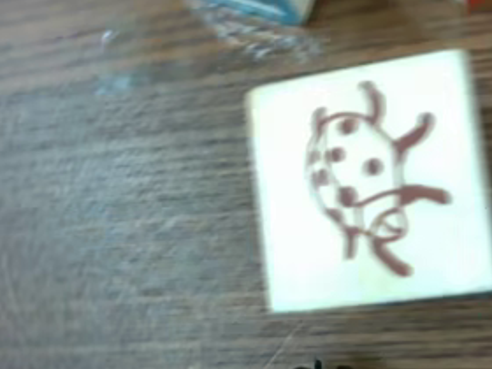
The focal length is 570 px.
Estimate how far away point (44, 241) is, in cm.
11.6
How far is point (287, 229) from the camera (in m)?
0.073
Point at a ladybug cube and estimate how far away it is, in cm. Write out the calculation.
Location: (378, 236)
Edge pixels: (355, 69), (388, 301)
Apparent size = sqrt((388 - 355)**2 + (301 - 69)**2) = 234 px
True size ~ 2.9 cm
Depth = focal length * true size / apparent size = 570 * 2.9 / 234 = 7.1 cm
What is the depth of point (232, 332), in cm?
10.5
